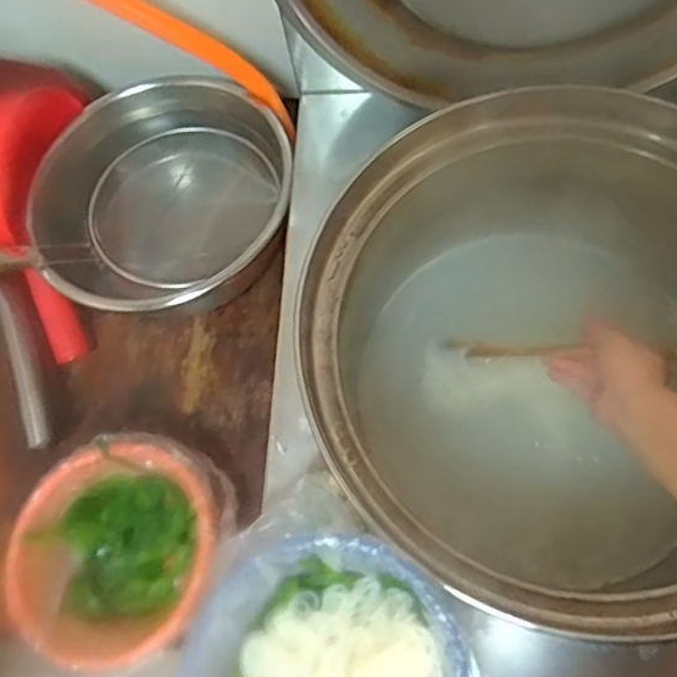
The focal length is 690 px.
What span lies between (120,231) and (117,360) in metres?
0.143

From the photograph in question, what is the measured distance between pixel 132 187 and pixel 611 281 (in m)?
0.568

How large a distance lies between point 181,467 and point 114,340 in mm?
208

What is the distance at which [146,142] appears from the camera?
2.541 feet

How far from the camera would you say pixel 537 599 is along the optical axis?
52.1cm

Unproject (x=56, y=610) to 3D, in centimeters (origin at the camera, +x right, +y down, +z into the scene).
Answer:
(-24.6, 23.4, 65.2)

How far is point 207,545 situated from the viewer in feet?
2.076

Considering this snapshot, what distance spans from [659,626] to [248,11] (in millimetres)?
693

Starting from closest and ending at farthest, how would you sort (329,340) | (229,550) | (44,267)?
(229,550) < (329,340) < (44,267)

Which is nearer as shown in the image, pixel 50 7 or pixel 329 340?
pixel 329 340

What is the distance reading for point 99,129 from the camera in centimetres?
74.9

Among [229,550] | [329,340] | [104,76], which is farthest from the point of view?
[104,76]

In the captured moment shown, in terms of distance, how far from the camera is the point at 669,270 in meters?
0.752

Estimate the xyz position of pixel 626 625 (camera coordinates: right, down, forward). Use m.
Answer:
(0.203, 0.199, 0.503)

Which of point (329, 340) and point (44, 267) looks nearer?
point (329, 340)

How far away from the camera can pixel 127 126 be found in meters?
0.763

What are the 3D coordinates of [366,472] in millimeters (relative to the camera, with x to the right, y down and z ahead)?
(23, 103, 559)

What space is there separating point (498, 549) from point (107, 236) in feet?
1.757

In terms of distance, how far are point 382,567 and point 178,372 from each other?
372 mm

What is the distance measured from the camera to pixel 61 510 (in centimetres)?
66.7

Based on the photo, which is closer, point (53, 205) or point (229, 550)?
point (229, 550)

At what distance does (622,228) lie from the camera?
745 mm

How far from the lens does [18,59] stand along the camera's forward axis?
81.4 cm
